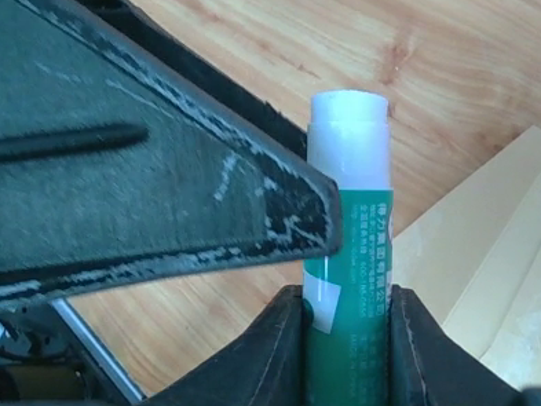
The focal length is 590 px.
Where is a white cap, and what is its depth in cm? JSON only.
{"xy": [347, 127], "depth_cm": 11.9}
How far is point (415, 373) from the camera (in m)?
0.091
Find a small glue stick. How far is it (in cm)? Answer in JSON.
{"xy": [347, 278], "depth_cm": 12.0}
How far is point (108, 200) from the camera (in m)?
0.095
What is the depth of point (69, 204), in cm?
9.4
